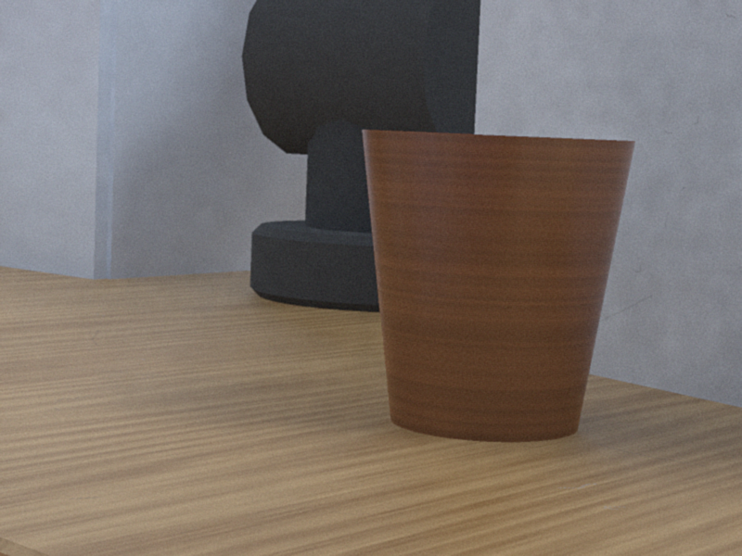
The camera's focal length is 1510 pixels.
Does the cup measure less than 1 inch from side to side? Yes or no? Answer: no
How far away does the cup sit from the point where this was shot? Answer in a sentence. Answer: I'd say 15.8 inches.
